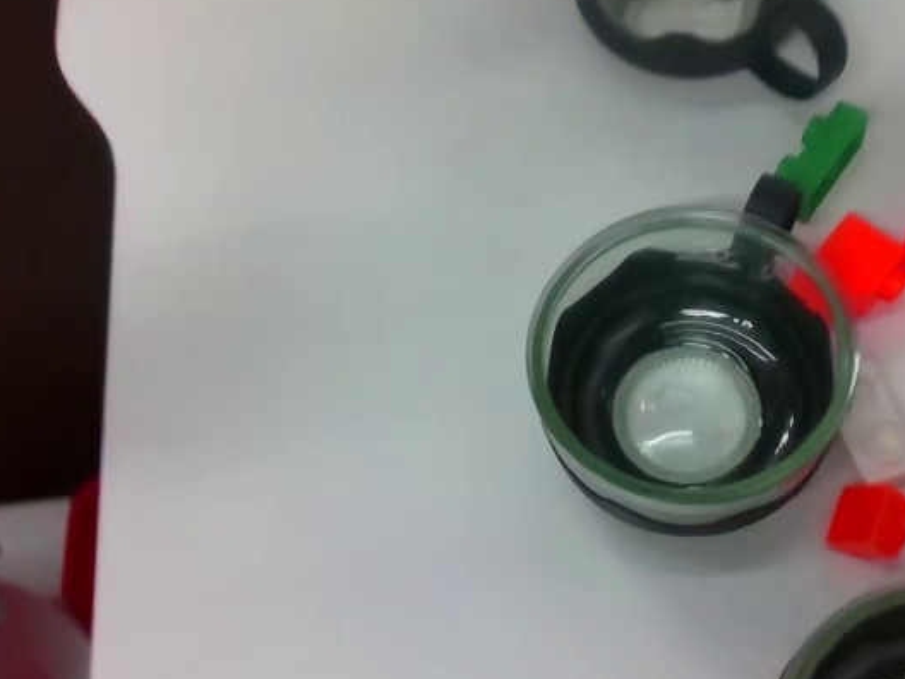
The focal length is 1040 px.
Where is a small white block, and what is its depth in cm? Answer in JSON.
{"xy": [881, 444], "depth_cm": 27.5}
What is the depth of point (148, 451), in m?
0.304
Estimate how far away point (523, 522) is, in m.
0.282
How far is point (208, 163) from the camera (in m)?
0.342
